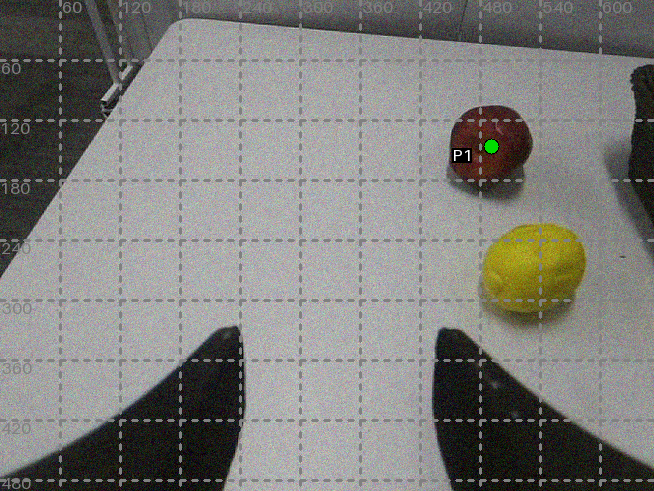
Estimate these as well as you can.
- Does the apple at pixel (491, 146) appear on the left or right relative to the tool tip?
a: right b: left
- a
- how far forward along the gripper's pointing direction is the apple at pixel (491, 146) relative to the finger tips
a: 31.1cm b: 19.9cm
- a
